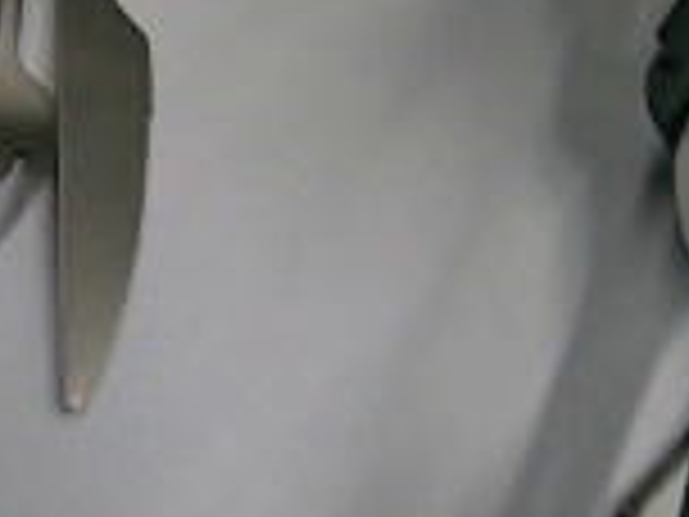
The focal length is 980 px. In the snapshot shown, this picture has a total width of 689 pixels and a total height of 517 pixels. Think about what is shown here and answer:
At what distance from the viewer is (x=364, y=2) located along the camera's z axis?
0.242m

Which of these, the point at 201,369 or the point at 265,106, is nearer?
the point at 201,369

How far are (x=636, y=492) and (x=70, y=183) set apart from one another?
0.109 metres

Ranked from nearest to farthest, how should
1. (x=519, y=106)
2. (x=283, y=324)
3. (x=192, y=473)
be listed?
(x=192, y=473), (x=283, y=324), (x=519, y=106)

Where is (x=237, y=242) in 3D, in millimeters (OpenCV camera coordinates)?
(-20, -3, 182)

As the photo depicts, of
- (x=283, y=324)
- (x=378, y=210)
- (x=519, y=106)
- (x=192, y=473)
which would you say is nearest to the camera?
(x=192, y=473)

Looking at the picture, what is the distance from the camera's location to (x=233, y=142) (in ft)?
0.652

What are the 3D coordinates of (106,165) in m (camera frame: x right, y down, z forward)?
(-0.045, -0.018, 0.182)

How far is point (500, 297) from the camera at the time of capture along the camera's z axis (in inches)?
7.49

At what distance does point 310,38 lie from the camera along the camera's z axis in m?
0.227

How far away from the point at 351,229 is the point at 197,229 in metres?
0.029

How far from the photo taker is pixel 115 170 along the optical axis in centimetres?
18.2

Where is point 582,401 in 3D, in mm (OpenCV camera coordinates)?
(39, 25, 179)

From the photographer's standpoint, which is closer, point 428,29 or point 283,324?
point 283,324

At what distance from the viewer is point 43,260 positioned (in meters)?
0.167

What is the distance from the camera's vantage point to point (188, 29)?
21.9 centimetres

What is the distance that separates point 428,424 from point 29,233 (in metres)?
0.076

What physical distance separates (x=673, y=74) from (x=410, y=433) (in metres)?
0.086

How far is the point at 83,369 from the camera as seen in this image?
0.154 m

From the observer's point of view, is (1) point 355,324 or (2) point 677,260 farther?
(2) point 677,260

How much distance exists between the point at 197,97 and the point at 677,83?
0.089m

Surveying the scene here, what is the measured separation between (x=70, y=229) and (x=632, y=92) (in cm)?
13.5

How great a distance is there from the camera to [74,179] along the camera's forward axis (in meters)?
0.178
